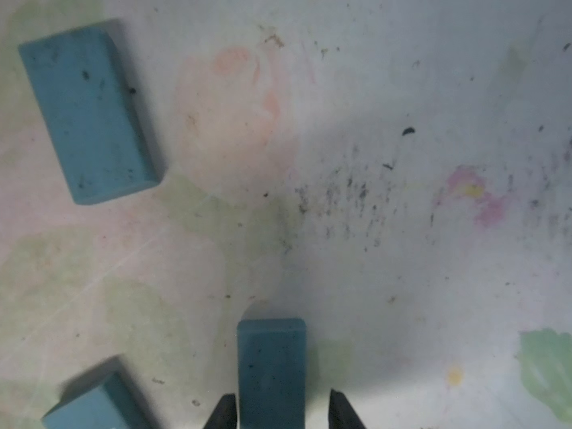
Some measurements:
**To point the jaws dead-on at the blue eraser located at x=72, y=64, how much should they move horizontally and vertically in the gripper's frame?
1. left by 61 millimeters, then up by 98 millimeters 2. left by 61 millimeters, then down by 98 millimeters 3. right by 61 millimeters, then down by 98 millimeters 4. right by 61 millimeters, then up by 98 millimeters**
1.

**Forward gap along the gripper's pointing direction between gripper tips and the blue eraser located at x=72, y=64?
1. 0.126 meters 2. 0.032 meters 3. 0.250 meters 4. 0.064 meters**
2.

